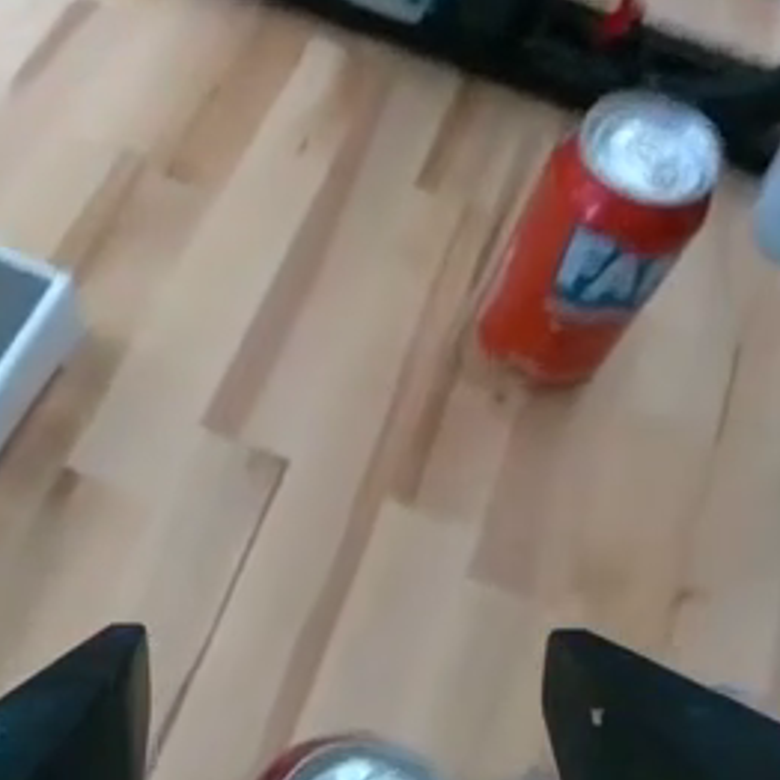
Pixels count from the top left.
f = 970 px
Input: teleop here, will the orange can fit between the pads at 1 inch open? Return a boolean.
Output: False
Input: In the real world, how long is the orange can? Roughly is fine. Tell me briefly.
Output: Approximately 5 inches.
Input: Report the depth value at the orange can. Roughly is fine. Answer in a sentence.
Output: Its depth is about 15 inches.
